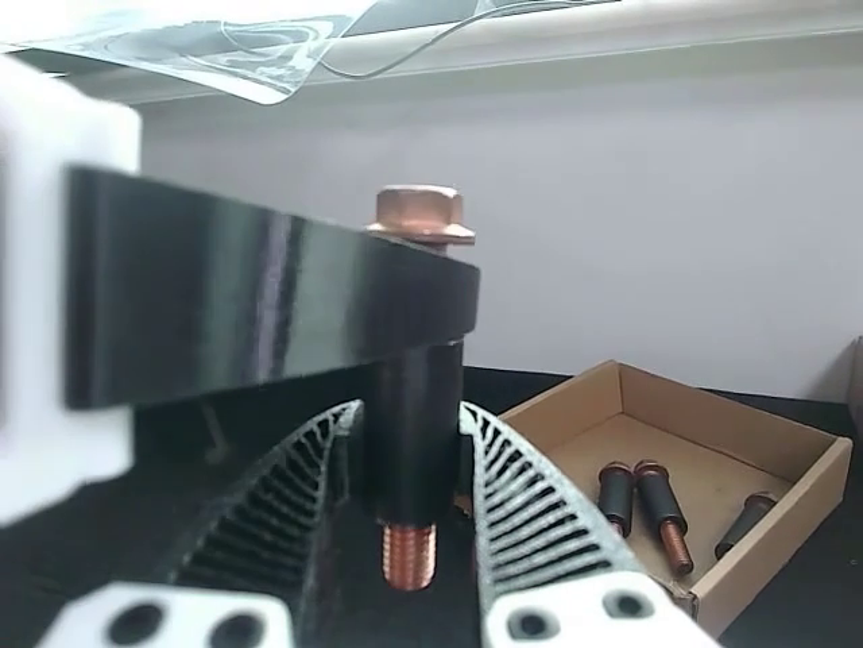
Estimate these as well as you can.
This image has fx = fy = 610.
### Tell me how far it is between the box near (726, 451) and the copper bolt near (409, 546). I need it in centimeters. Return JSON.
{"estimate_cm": 31.8}

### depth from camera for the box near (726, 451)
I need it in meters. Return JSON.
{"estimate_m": 0.379}

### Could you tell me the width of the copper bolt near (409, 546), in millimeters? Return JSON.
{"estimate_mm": 11}

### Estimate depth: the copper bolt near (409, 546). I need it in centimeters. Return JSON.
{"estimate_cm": 12.4}

